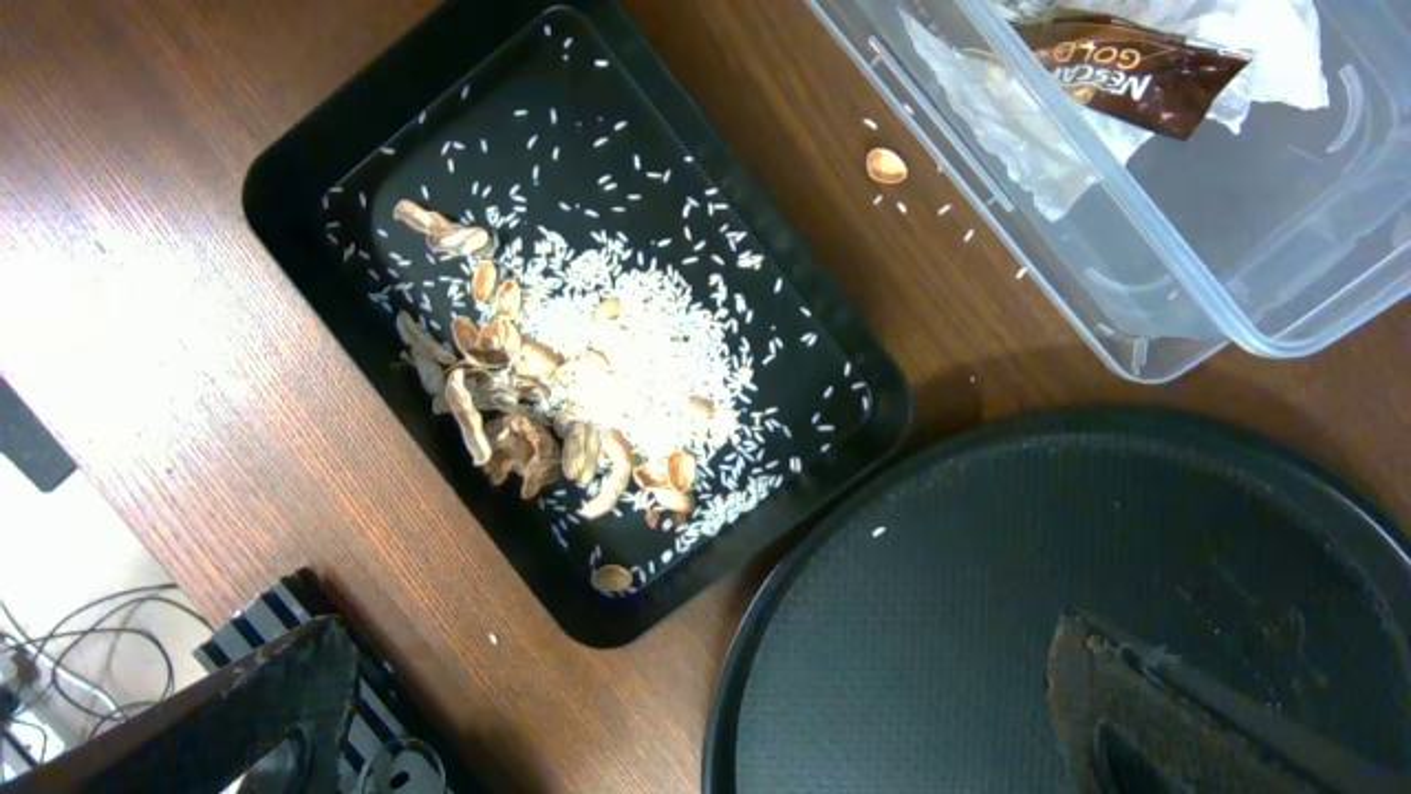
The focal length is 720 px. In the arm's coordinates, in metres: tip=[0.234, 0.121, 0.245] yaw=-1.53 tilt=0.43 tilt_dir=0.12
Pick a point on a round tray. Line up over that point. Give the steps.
Round tray: at (949, 596)
Going straight down, the gripper lands at: (723, 451)
Error right in the picture ≈ 0.112 m
Error up in the picture ≈ -0.071 m
Picture right, in the arm's axes = (cos(yaw), sin(yaw)) = (cos(-1.53), sin(-1.53)) = (0.041, -0.999)
Picture up, in the arm's axes = (-sin(yaw), cos(yaw)) = (0.999, 0.041)
Move = error right * picture right + error up * picture up = 0.112 * (0.041, -0.999) + (-0.071) * (0.999, 0.041) = (-0.066, -0.115) m
Goal = tip + move = (0.234, 0.121) + (-0.066, -0.115) = (0.168, 0.006) m
Distance to move = sqrt((-0.066)^2 + (-0.115)^2) = 0.133 m
Lined up before moving (within 0.02 m)? 0.133 >= 0.02, so no
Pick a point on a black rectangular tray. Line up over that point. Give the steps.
Black rectangular tray: at (331, 155)
Going straight down, the gripper lands at: (723, 451)
Error right in the picture ≈ -0.185 m
Error up in the picture ≈ 0.140 m
Picture right, in the arm's axes = (cos(yaw), sin(yaw)) = (cos(-1.53), sin(-1.53)) = (0.041, -0.999)
Picture up, in the arm's axes = (-sin(yaw), cos(yaw)) = (0.999, 0.041)
Move = error right * picture right + error up * picture up = -0.185 * (0.041, -0.999) + 0.140 * (0.999, 0.041) = (0.132, 0.191) m
Goal = tip + move = (0.234, 0.121) + (0.132, 0.191) = (0.366, 0.312) m
Distance to move = sqrt(0.132^2 + 0.191^2) = 0.232 m
Lined up before moving (within 0.02 m)? 0.232 >= 0.02, so no
